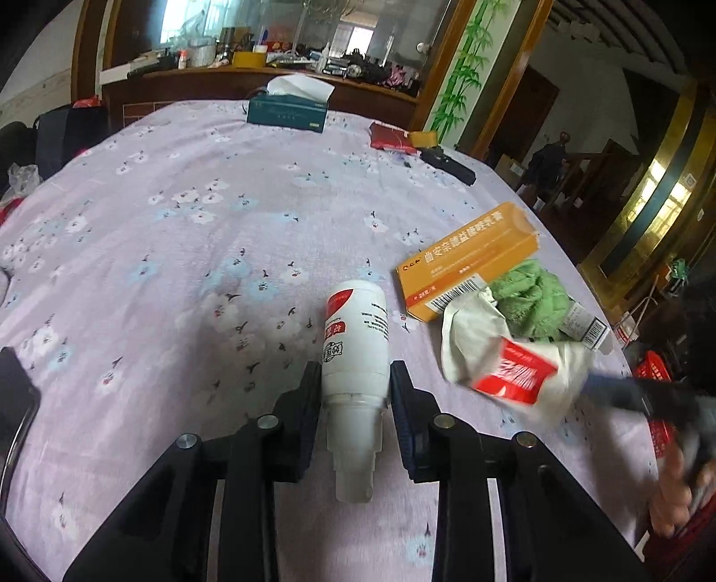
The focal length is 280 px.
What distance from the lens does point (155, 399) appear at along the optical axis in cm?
11.5

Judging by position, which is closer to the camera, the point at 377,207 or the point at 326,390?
the point at 326,390

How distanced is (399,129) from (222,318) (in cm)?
60.4

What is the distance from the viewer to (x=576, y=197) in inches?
90.06

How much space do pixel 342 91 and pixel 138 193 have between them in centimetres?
69.5

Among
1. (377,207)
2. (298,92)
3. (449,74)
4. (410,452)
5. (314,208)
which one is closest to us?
(410,452)

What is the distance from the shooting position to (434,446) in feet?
0.234

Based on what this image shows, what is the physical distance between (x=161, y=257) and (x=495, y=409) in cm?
27.6

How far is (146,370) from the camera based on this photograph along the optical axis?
12.2 cm

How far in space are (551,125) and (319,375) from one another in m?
5.523

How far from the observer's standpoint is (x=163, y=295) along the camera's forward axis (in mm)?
156

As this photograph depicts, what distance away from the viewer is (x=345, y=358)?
0.108m

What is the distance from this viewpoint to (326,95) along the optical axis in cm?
40.1

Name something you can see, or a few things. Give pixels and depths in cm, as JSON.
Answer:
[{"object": "white plastic bottle", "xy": [356, 345], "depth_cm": 11.1}, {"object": "green cloth", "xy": [533, 300], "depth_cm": 18.3}, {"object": "teal tissue box", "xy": [287, 114], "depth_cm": 40.2}, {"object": "red packet", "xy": [389, 137], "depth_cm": 48.0}, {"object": "orange carton", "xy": [466, 260], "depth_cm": 17.4}, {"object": "crumpled white-and-red wrapper", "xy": [506, 358], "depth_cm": 15.7}]

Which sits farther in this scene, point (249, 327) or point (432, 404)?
point (249, 327)

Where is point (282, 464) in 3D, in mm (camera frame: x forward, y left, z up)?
(66, 21, -47)

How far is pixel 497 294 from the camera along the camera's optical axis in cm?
19.1

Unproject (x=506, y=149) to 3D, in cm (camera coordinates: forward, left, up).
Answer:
(372.2, -258.1, 254.5)
